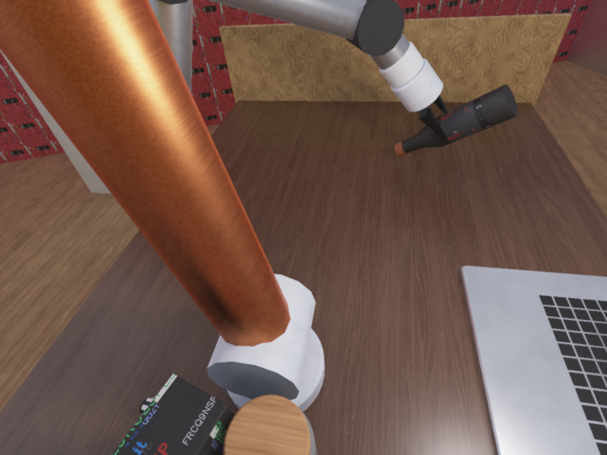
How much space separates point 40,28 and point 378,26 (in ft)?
1.607

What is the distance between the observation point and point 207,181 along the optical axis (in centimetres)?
22.5

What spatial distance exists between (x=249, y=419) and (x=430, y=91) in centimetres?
57.5

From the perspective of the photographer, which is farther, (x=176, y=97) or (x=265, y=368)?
(x=265, y=368)

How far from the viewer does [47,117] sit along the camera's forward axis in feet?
5.084

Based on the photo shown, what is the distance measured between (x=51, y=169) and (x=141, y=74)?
2.416 m

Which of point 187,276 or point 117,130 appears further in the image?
point 187,276

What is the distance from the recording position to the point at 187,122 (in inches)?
8.05

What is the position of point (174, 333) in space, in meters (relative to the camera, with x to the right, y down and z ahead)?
(-0.196, 0.160, 0.508)

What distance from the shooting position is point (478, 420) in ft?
1.296

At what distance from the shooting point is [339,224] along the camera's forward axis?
0.653 m

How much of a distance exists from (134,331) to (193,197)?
0.392 metres

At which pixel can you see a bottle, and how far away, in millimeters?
(465, 120), 623 millimeters

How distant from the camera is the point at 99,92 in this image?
16.8 centimetres

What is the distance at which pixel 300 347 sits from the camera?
14.09 inches

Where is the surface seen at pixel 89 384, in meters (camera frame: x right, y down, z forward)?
(-0.293, 0.216, 0.461)

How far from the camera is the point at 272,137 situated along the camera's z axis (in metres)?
0.920

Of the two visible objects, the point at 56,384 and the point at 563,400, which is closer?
the point at 563,400
